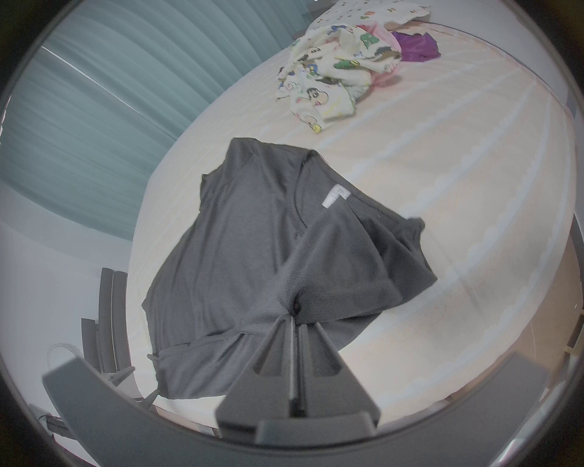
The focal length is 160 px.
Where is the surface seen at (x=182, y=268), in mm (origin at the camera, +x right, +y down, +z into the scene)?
(-225, 71, 283)

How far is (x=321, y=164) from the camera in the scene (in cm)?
20.1

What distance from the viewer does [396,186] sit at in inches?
5.99

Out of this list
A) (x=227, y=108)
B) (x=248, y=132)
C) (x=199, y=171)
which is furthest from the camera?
(x=227, y=108)

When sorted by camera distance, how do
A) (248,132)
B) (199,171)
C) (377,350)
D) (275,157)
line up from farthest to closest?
(199,171)
(248,132)
(275,157)
(377,350)

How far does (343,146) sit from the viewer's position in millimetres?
200

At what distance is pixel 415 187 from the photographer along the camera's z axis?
14.2 cm

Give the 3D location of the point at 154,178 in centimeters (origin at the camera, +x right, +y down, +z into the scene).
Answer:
(-94.8, -38.2, 84.6)

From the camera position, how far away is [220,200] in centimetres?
28.1

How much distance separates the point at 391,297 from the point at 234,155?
332 millimetres

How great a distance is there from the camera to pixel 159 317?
291mm

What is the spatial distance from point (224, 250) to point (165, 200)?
0.477 metres

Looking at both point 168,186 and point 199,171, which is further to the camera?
point 168,186

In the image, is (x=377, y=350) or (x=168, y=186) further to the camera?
(x=168, y=186)

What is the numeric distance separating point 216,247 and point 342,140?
0.260m

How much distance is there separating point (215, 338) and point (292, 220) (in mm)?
202

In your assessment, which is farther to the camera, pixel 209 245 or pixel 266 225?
pixel 209 245

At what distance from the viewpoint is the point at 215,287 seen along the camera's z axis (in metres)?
0.225

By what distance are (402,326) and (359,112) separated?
293 mm

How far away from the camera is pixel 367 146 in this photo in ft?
0.597

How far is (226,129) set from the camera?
16.54 inches

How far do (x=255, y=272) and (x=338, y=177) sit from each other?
16.1 cm

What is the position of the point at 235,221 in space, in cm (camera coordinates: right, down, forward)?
(-9.1, -1.9, 24.6)
